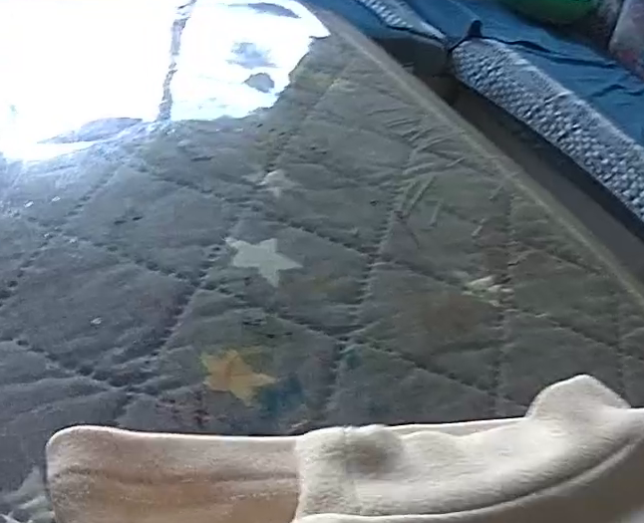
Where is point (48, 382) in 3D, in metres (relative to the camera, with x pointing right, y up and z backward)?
(-0.080, -0.032, -0.203)

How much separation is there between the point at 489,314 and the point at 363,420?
0.276 feet

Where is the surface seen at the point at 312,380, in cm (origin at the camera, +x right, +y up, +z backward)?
(-0.3, -3.7, -22.9)

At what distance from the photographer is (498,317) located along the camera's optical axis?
0.281 metres

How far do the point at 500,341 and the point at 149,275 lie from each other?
13.0 centimetres

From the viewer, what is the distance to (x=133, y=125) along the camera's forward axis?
32.5cm

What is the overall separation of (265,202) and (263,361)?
90 millimetres

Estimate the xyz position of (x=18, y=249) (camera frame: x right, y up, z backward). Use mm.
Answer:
(-106, 7, -244)

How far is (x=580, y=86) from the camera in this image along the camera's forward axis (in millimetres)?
1538

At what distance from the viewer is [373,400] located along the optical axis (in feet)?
0.751

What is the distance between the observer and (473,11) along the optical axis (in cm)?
177.2

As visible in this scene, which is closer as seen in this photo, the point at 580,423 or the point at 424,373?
the point at 580,423

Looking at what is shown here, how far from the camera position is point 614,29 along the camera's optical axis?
1818 millimetres

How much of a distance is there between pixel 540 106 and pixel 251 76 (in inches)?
46.51

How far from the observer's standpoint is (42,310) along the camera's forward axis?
0.736 feet

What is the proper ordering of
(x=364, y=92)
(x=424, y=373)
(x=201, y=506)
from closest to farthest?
(x=201, y=506), (x=424, y=373), (x=364, y=92)

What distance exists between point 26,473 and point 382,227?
179 mm

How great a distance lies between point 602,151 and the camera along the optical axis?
1352 millimetres

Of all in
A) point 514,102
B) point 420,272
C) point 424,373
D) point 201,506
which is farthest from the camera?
point 514,102

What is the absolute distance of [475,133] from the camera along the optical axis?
0.410 metres

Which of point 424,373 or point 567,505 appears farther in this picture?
point 424,373

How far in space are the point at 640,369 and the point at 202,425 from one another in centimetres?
17.8

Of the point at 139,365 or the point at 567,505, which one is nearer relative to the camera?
the point at 567,505
